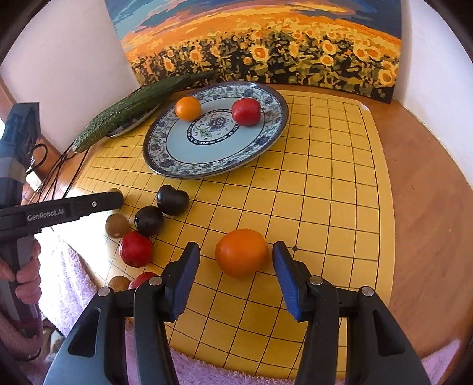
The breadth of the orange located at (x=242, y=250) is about 3.4cm.
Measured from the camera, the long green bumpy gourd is 22.5cm away.
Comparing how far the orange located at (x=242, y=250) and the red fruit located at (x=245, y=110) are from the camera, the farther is the red fruit.
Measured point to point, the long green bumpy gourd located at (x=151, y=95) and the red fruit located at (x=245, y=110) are 16.7cm apart.
